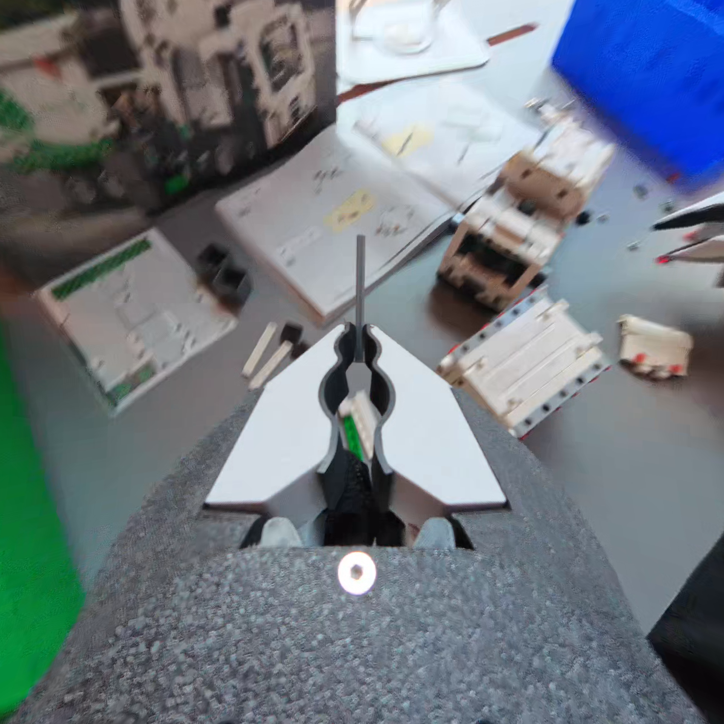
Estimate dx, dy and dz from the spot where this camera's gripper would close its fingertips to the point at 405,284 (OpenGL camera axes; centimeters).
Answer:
(4.3, 6.3, -14.9)

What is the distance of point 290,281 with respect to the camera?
287 millimetres

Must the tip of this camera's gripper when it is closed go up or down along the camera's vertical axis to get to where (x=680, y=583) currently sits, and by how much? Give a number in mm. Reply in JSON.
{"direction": "down", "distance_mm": 177}

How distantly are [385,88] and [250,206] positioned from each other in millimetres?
267

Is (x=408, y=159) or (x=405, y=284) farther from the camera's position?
(x=408, y=159)

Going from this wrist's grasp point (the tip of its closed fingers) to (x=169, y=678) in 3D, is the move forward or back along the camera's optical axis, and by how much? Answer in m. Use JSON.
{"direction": "back", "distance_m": 0.113}

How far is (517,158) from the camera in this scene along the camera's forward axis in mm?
236

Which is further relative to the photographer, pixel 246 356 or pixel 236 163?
pixel 236 163

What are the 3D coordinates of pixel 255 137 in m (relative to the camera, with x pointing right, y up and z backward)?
(-0.109, 0.229, -0.311)

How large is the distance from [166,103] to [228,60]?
6.3 centimetres

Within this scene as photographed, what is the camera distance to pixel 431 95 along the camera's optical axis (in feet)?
1.314

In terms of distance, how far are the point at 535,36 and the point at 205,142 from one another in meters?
0.547

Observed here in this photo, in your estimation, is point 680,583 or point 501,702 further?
point 680,583

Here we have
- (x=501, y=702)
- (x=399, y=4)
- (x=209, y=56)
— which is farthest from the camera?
(x=399, y=4)

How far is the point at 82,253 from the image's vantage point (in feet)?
0.923

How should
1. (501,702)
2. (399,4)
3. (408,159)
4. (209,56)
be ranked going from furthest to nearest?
1. (399,4)
2. (408,159)
3. (209,56)
4. (501,702)

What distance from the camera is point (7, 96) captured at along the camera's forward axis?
18.9cm

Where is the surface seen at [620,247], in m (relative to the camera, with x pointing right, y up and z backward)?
(0.283, 0.126, -0.333)

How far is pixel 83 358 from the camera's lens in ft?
0.839

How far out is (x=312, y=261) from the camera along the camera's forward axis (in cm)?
29.7

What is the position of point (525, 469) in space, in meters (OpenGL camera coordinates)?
(0.038, -0.025, -0.071)

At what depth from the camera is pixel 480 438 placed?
0.079m

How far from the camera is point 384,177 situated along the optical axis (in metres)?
0.327

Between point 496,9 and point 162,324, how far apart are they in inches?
27.77

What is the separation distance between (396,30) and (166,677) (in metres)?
0.657

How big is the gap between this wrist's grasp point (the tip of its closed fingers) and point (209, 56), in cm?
27.2

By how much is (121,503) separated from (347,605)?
0.253m
